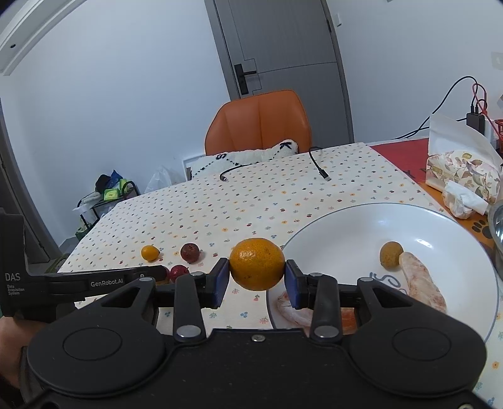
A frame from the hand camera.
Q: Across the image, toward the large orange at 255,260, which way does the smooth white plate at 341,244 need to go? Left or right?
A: left
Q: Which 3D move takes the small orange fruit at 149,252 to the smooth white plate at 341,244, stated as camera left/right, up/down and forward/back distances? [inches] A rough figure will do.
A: right: 10 inches, up: 1 inch, back: 3 inches
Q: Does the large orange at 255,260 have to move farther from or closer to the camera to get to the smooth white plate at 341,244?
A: farther
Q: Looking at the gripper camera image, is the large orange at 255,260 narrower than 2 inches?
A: yes
